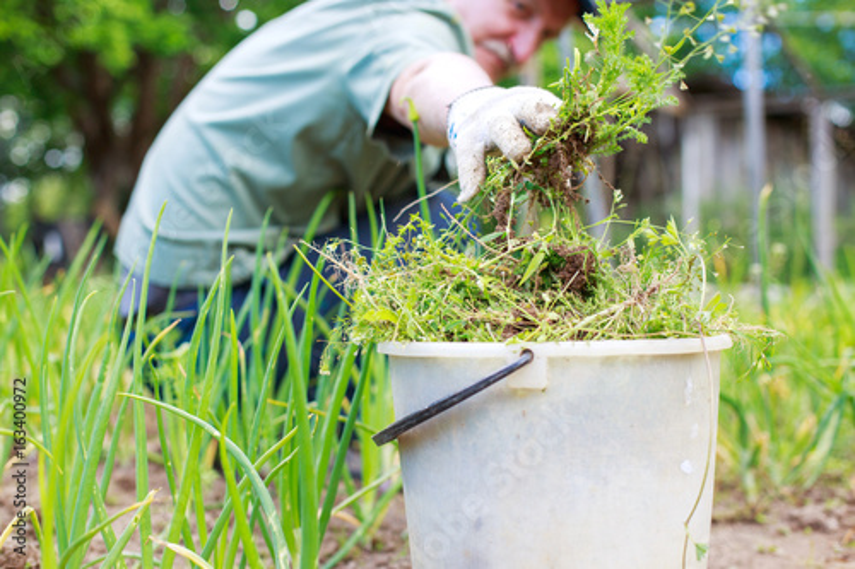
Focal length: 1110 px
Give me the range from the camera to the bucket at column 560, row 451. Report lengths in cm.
about 90.4 cm

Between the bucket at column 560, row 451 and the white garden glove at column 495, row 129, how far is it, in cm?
about 29.8 cm

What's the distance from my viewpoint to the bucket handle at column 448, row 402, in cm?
about 91.1 cm

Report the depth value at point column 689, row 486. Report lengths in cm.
about 94.0 cm

